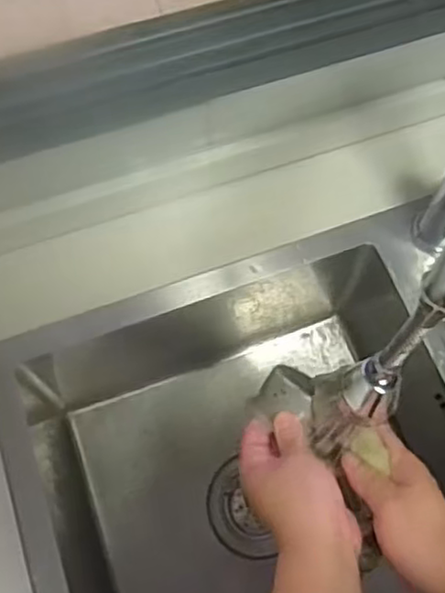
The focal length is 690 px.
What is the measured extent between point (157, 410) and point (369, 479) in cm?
37.5

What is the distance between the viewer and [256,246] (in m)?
0.709

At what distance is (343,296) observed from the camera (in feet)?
2.592

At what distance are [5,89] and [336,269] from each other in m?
0.409

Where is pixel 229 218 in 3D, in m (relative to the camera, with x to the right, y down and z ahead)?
(0.007, -0.080, 0.696)

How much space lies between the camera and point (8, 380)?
631 mm

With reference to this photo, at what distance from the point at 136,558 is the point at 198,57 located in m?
0.515

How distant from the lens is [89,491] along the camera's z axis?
0.768m

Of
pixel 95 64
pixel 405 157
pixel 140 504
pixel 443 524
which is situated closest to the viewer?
pixel 443 524

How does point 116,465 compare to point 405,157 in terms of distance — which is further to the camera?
point 116,465

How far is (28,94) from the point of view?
1.891 ft

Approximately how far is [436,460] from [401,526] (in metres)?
0.347

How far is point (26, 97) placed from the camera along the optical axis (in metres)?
0.576

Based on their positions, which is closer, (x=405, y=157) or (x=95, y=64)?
(x=95, y=64)

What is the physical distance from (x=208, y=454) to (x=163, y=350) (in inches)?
5.24

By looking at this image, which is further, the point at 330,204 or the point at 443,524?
the point at 330,204

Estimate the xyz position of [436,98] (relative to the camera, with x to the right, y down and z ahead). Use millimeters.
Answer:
(214, -199, 669)

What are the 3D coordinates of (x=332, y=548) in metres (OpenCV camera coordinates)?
(0.071, 0.160, 0.449)

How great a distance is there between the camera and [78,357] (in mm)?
822

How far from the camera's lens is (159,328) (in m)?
0.831

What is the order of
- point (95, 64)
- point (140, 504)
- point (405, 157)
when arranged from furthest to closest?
point (140, 504) → point (405, 157) → point (95, 64)

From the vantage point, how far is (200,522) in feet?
2.534

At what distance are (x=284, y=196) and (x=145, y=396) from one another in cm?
30.0
